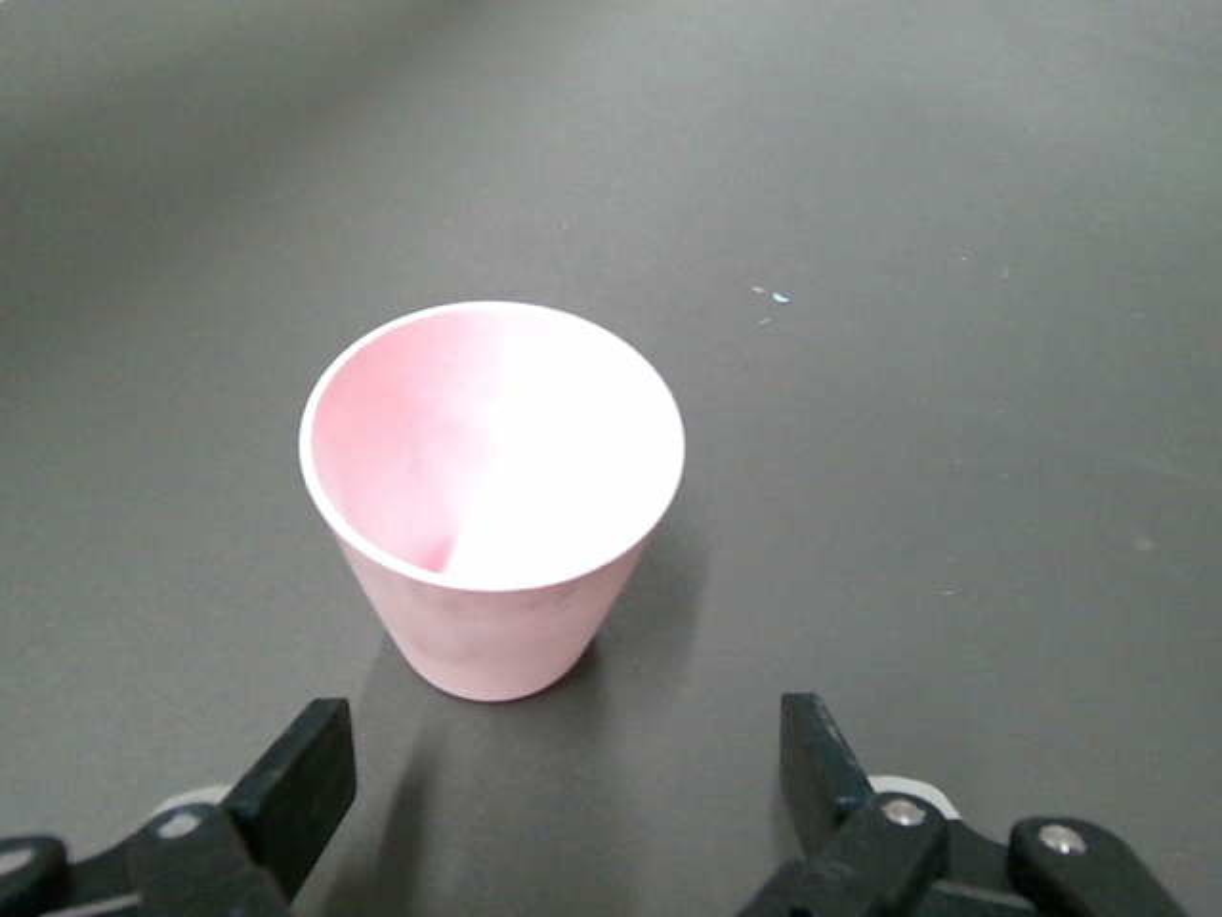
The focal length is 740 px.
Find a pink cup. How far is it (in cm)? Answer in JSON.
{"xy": [493, 444], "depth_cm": 19.6}
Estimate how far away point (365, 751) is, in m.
0.180
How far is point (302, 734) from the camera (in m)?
0.134
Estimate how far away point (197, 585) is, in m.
0.200
